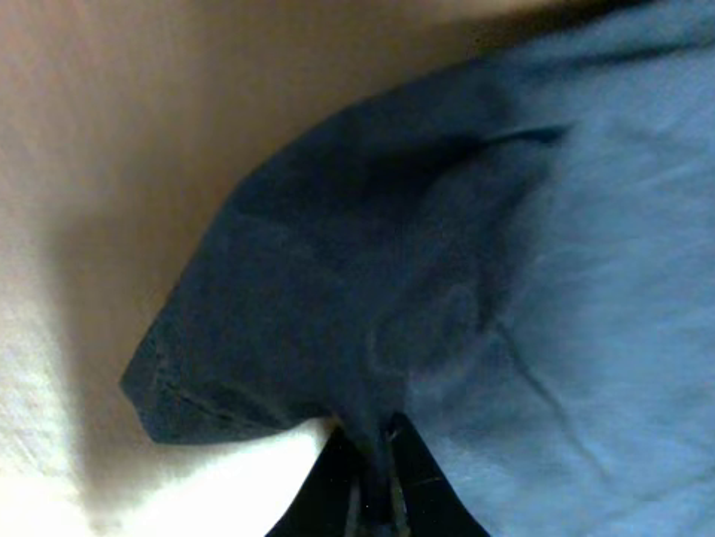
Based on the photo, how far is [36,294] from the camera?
0.090 m

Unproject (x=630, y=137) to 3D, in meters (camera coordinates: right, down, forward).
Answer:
(0.065, -0.031, 0.112)

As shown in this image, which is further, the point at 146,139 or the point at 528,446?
the point at 528,446

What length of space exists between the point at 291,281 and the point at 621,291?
3.28 inches

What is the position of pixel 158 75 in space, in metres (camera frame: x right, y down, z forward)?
(-0.036, -0.035, 0.089)

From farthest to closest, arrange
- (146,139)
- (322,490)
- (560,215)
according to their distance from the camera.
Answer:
(560,215), (146,139), (322,490)

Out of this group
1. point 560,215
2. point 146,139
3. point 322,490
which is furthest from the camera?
point 560,215

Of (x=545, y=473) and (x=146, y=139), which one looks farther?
(x=545, y=473)

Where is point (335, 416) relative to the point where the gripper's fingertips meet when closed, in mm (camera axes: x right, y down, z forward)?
(-7, -5, 0)

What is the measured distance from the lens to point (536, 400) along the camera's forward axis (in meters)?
0.118

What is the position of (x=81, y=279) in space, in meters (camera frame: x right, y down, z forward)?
(-0.051, 0.002, 0.091)

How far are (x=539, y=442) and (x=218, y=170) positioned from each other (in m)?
0.100

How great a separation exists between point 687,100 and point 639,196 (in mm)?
24

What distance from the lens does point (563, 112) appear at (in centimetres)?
10.6

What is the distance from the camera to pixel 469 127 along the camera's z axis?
0.336 feet

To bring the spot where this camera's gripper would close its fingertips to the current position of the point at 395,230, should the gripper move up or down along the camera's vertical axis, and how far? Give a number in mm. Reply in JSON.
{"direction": "up", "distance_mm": 42}

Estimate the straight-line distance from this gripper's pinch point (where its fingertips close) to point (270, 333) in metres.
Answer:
0.029

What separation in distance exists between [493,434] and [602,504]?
0.150 feet

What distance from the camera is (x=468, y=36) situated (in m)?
0.102

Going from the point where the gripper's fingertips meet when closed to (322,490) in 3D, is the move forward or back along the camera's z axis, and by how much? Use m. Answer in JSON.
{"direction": "back", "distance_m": 0.032}

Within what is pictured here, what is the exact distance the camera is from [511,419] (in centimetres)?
11.7

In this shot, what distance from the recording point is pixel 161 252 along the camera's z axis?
94mm

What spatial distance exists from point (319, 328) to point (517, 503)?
74mm

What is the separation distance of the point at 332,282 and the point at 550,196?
0.054 m

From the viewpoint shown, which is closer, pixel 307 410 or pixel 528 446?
pixel 307 410

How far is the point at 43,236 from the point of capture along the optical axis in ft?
0.290

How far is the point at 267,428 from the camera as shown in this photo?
0.333ft
